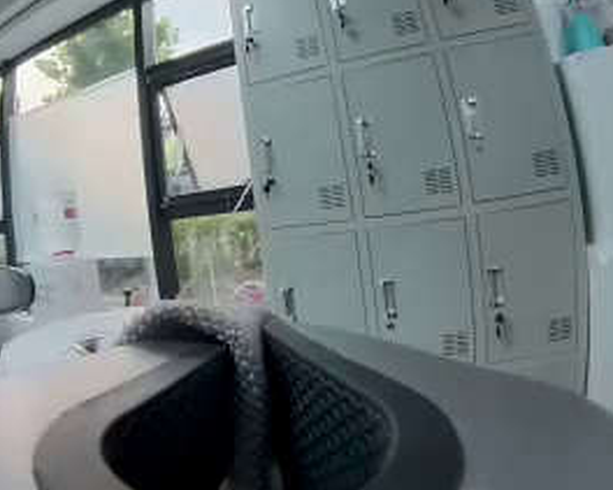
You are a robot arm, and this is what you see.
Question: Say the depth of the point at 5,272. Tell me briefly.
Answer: Maybe 16 cm.

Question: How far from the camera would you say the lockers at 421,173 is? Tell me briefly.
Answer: Looks like 91 cm.

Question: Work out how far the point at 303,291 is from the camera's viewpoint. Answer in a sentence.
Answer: It's about 105 cm away.

